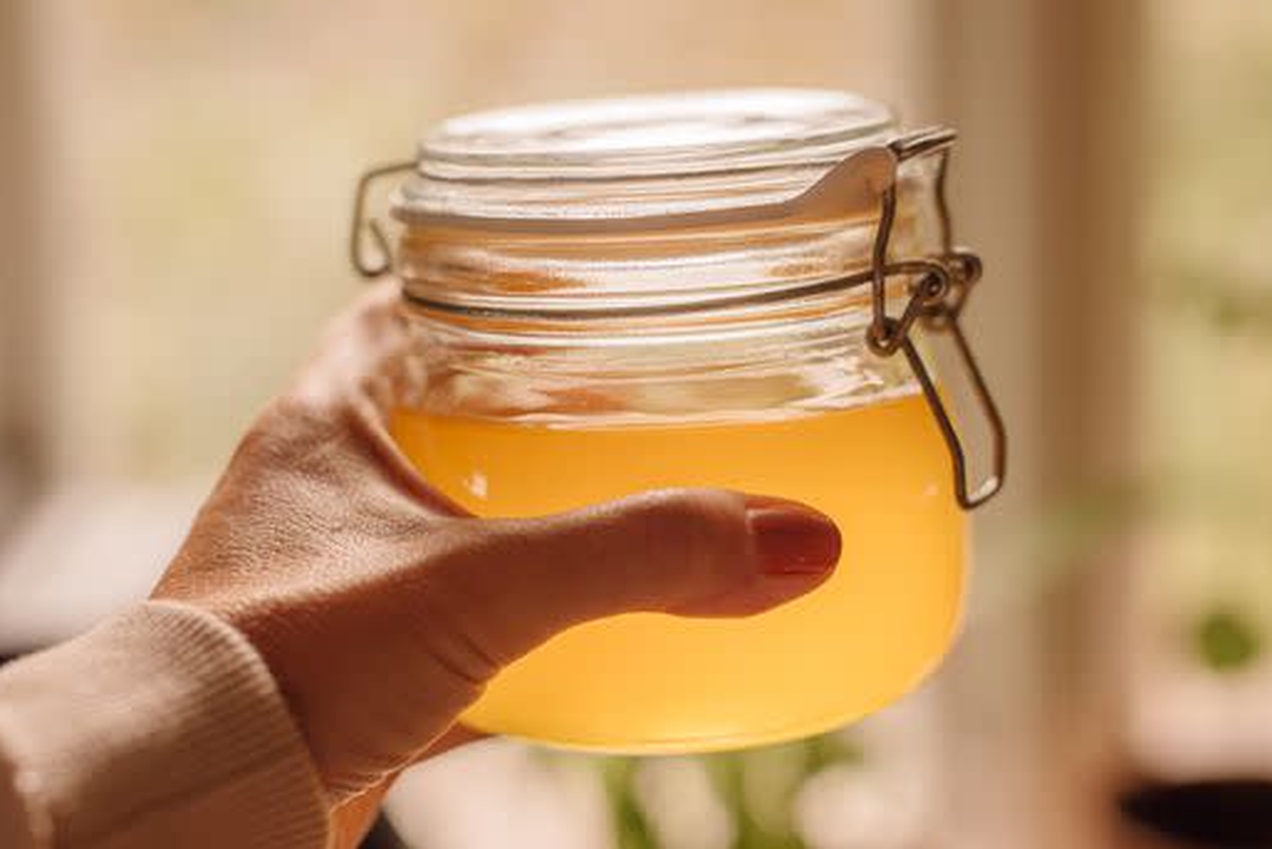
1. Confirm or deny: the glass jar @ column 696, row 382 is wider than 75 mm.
yes
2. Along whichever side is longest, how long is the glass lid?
approx. 83 mm
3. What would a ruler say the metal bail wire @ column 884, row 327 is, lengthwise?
approx. 103 mm
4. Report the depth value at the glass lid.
approx. 477 mm
